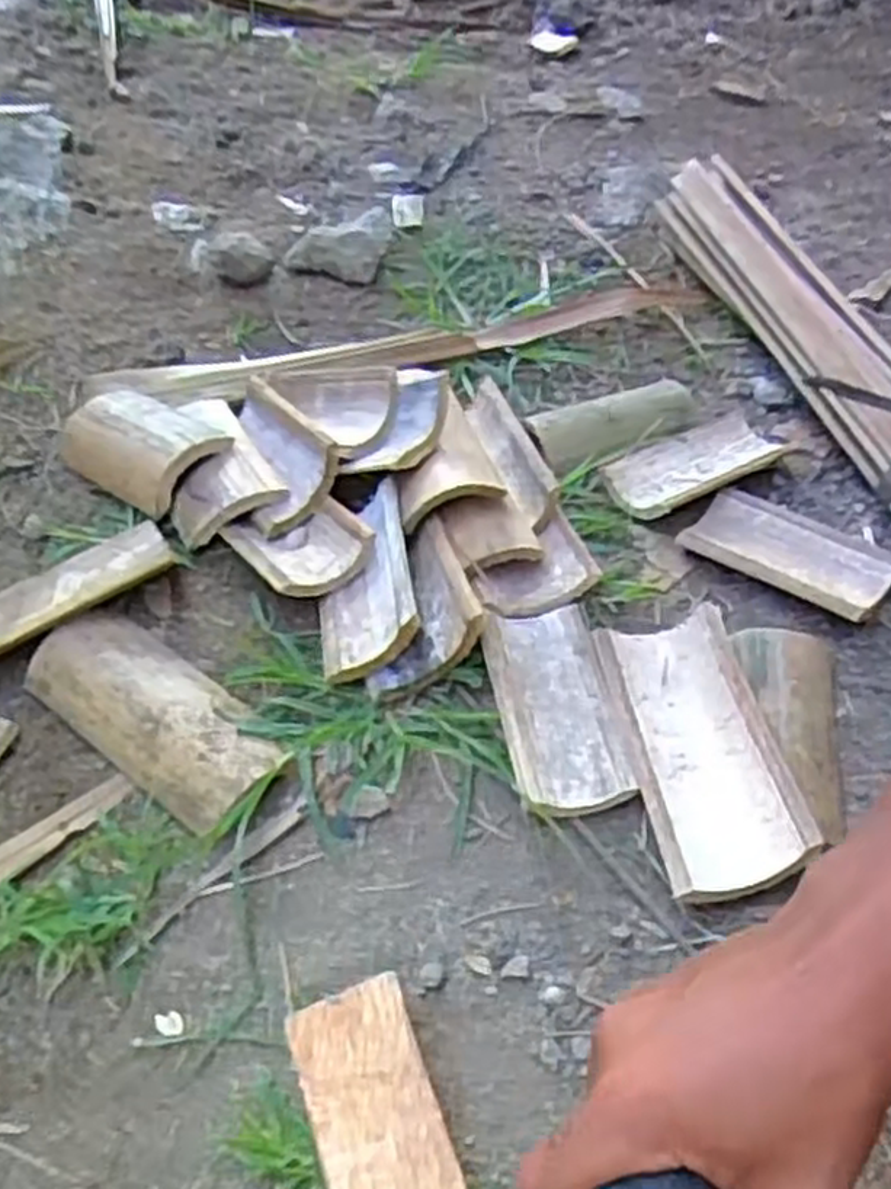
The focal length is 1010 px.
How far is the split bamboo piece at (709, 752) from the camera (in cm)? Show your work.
Opposite edges: (672, 628), (756, 893)
Actual size ~ 15.3 cm
Size in pixels = sqrt((756 - 672)**2 + (893 - 628)**2) = 278 px
Depth = focal length * actual size / size in pixels = 1010 * 15.3 / 278 = 55.6 cm
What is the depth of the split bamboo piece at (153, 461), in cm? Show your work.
Opposite edges: (60, 448), (231, 439)
Actual size ~ 11.7 cm
Size in pixels = sqrt((231 - 60)**2 + (448 - 439)**2) = 171 px
Depth = focal length * actual size / size in pixels = 1010 * 11.7 / 171 = 69.1 cm
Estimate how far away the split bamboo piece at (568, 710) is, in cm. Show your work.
Opposite edges: (533, 616), (582, 815)
Actual size ~ 11.5 cm
Size in pixels = sqrt((582 - 533)**2 + (815 - 616)**2) = 205 px
Depth = focal length * actual size / size in pixels = 1010 * 11.5 / 205 = 56.7 cm
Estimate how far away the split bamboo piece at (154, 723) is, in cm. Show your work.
Opposite edges: (53, 631), (247, 793)
Actual size ~ 14.2 cm
Size in pixels = sqrt((247 - 53)**2 + (793 - 631)**2) = 253 px
Depth = focal length * actual size / size in pixels = 1010 * 14.2 / 253 = 56.7 cm
